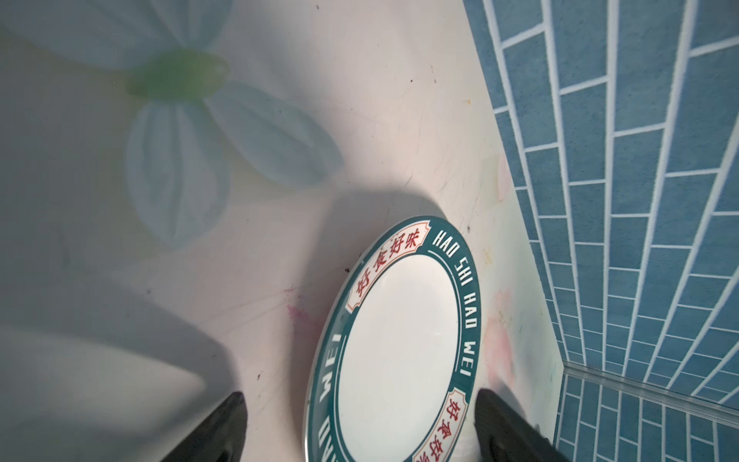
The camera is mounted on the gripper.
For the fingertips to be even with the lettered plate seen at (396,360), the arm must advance 2.6 in.
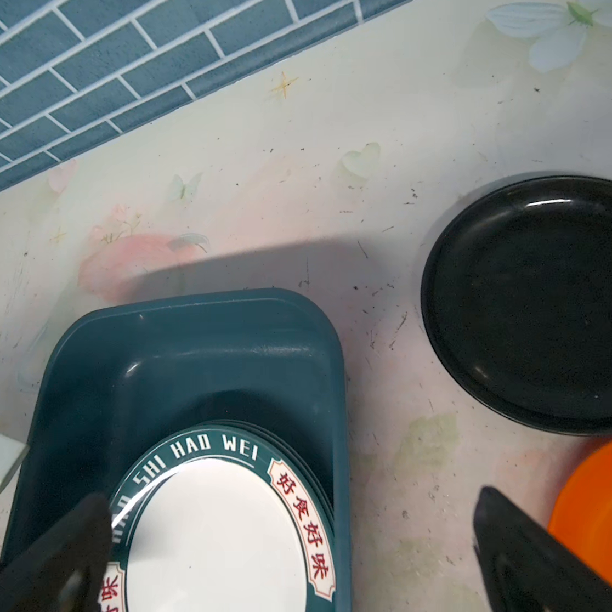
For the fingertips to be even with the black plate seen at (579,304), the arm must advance 5.5 in.
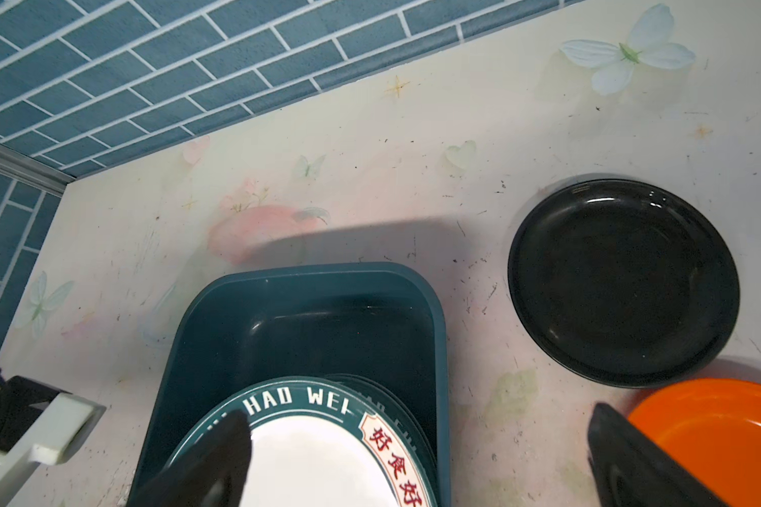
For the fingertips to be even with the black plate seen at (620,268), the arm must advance 6.6 in.
